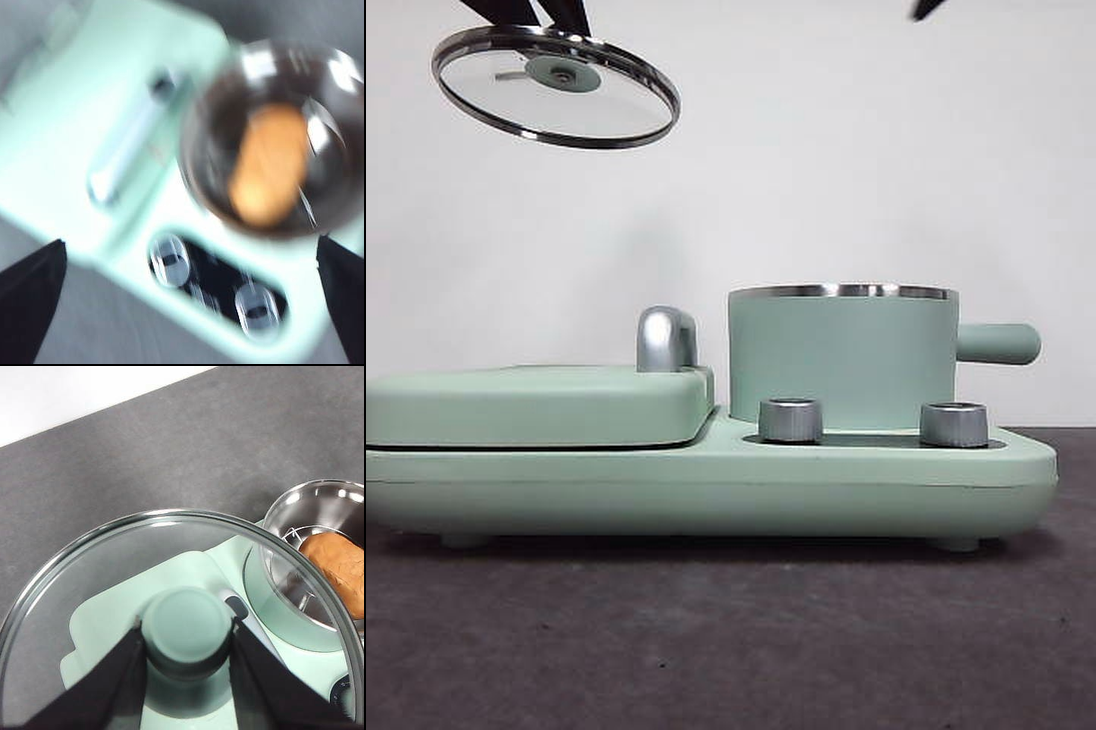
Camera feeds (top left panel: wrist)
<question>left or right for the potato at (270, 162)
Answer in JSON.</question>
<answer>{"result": "right"}</answer>
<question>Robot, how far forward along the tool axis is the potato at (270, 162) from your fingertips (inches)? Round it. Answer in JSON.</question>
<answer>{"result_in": 7}</answer>
